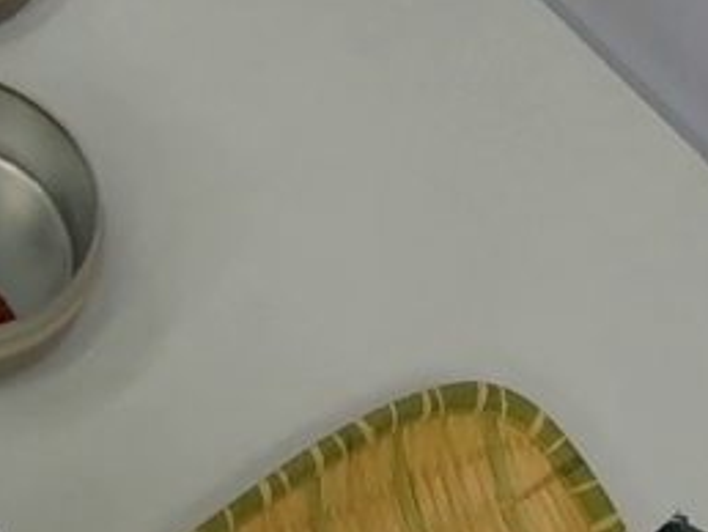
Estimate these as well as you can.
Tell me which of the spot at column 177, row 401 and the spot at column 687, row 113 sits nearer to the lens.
The spot at column 177, row 401

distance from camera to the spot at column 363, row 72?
~21.8 inches

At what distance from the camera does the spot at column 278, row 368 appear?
~18.2 inches

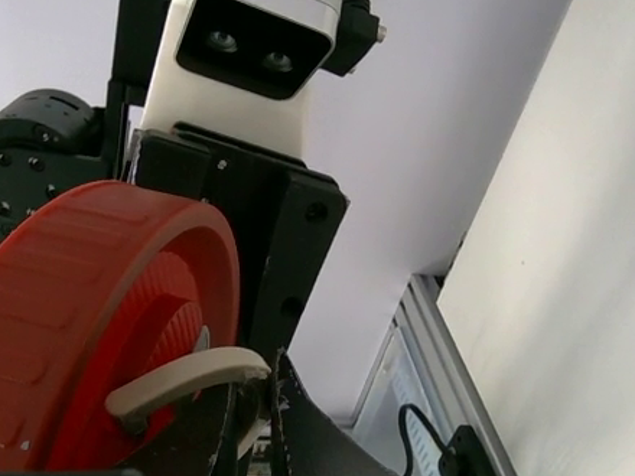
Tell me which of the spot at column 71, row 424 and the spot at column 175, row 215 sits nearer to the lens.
The spot at column 71, row 424

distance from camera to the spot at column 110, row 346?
~4.4 inches

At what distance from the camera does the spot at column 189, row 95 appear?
~7.1 inches

